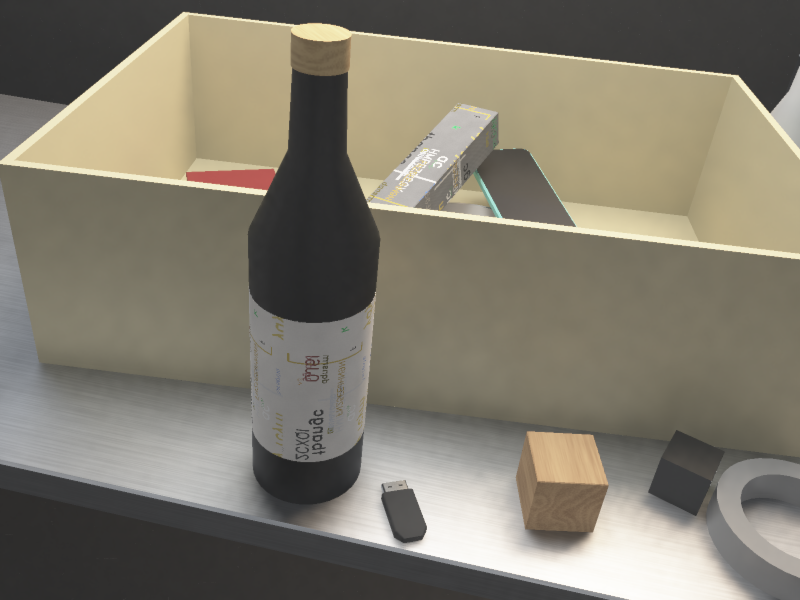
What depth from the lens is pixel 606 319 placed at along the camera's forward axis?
560mm

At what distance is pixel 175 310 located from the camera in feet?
1.928

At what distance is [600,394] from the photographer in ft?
1.959

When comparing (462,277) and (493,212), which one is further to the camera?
(493,212)

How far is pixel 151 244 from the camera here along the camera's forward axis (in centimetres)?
55.8

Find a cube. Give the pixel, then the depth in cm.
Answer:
[685, 472], 54.4 cm

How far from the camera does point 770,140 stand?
730mm

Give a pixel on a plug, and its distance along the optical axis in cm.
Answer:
(403, 512), 52.5 cm

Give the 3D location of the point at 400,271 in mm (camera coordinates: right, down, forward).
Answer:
(0, -20, 552)

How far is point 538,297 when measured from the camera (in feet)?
1.819

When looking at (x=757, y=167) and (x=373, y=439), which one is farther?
(x=757, y=167)

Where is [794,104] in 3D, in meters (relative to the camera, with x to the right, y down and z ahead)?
(0.388, -0.192, 0.785)

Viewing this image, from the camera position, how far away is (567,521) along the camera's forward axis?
0.528 metres

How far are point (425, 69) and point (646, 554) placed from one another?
55.8cm

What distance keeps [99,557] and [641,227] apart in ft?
3.557

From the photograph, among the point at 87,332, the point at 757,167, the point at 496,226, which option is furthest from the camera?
the point at 757,167

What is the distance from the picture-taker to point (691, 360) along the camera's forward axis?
1.879 feet

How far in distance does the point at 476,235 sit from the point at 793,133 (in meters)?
0.442

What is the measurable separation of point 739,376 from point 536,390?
14.5 cm
